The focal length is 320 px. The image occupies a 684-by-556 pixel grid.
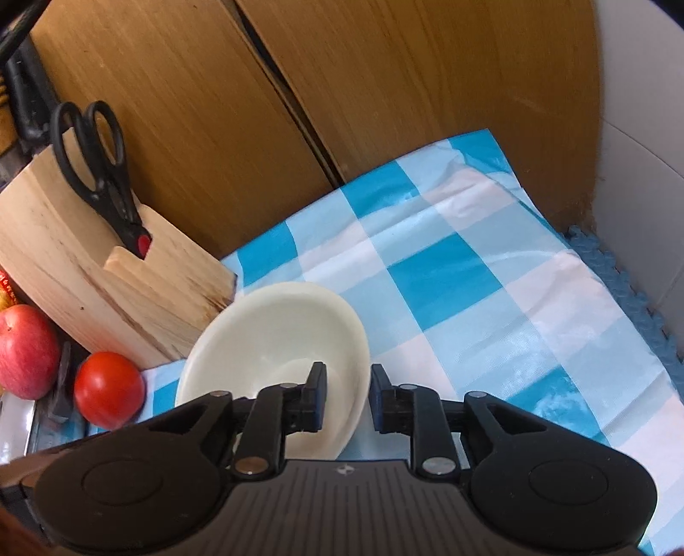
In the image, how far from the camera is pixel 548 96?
0.24 m

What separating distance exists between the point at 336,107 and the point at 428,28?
0.11 m

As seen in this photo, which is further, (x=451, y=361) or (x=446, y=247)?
(x=446, y=247)

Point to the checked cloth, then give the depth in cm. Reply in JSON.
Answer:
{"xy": [470, 278], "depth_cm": 18.3}

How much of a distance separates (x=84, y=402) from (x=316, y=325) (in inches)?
8.75

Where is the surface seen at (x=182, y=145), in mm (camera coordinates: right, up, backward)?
(-129, 120, -209)

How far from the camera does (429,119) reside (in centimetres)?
24.6

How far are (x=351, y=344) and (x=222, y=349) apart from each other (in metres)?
0.08

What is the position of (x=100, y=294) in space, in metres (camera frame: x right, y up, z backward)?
(-0.171, 0.002, -0.175)

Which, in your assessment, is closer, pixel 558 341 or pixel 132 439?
pixel 132 439

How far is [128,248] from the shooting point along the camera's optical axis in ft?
0.59

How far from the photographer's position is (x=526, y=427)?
0.07m

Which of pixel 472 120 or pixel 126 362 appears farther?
pixel 472 120

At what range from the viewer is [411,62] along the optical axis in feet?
0.67

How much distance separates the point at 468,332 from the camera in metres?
0.16

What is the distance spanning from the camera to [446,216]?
0.22 m

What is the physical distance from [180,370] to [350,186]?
216mm

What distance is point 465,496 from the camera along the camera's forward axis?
4.7cm
